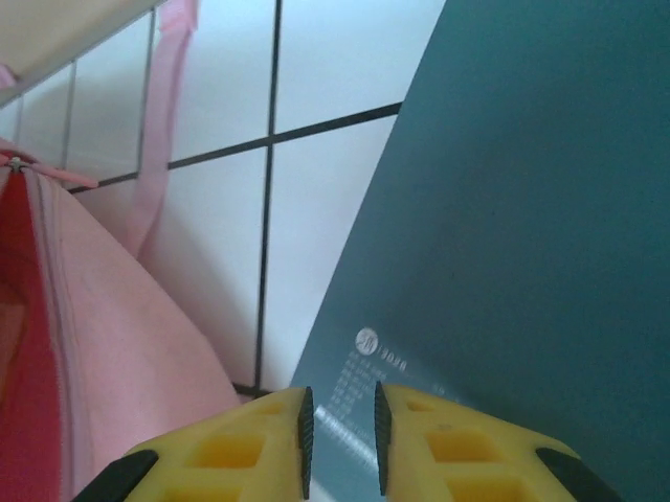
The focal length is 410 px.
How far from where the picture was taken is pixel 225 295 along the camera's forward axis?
174 millimetres

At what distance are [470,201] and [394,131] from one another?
0.03m

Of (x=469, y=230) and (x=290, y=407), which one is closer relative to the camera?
(x=290, y=407)

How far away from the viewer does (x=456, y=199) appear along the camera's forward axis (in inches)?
4.22

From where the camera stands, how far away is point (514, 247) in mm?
98

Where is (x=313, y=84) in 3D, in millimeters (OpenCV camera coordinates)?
(-8, -66, 158)

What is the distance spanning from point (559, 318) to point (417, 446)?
0.160 feet

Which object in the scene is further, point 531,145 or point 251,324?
point 251,324

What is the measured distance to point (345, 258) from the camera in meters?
0.12

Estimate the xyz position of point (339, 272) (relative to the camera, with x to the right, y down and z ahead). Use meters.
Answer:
(0.002, 0.005, 0.125)

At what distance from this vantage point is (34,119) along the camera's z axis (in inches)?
12.95

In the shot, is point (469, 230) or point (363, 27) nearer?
point (469, 230)

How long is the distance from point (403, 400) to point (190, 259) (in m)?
0.14

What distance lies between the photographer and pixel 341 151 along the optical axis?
0.15 metres

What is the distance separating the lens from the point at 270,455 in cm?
6.2

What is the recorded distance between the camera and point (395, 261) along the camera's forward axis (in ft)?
0.38

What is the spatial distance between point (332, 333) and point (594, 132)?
0.277 feet
